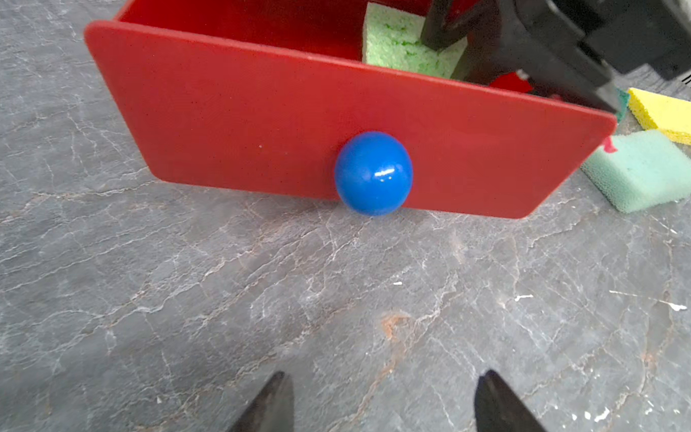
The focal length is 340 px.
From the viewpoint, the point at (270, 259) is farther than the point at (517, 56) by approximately 11.8 cm.
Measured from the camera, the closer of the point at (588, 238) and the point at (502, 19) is the point at (502, 19).
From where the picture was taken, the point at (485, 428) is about 8.6 cm away.
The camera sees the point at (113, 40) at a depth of 10.4 cm.
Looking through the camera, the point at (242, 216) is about 23.7 cm away.
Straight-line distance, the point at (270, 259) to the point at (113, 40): 14.2 cm.
